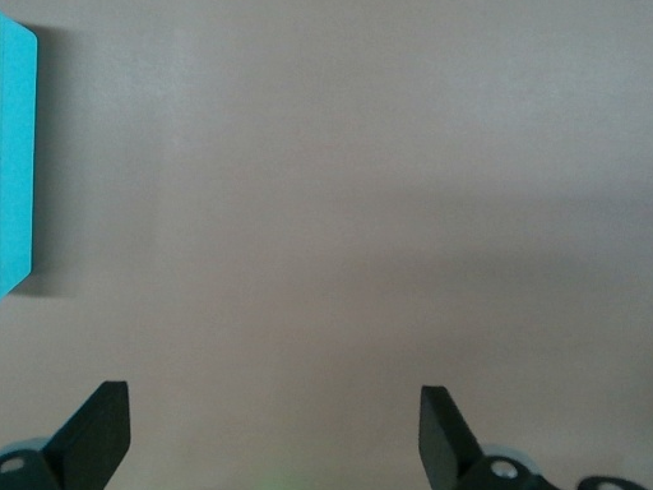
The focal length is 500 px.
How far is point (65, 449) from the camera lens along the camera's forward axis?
0.114m

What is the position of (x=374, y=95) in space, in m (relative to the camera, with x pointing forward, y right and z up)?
(0.611, 0.059, 0.187)

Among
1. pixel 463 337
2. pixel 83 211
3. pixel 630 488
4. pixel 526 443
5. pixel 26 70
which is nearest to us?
pixel 630 488

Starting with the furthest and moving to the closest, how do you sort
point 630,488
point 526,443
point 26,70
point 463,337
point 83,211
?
point 526,443
point 463,337
point 83,211
point 26,70
point 630,488

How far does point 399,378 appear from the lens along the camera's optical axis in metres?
0.703

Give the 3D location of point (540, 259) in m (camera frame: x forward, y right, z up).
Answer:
(0.682, 0.290, -0.019)

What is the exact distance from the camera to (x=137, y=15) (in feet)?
1.849

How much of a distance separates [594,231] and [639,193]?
77mm

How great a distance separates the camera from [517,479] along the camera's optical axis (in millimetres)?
105

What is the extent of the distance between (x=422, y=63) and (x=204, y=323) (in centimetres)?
43.7

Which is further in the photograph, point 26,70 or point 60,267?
point 60,267

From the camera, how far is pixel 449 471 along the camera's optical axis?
0.123m

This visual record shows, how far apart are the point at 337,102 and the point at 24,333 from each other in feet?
1.662

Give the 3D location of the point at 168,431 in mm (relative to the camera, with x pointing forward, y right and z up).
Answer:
(689, -220, -260)

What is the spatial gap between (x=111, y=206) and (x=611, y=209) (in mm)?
658

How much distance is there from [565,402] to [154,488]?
0.605m

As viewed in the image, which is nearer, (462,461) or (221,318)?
(462,461)

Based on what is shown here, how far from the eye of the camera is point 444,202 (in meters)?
0.651

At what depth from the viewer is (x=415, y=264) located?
667 mm

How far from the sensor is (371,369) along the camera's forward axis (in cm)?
69.6

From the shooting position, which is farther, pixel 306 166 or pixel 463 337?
pixel 463 337

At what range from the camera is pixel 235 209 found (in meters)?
0.627

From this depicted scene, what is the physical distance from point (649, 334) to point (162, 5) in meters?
0.790
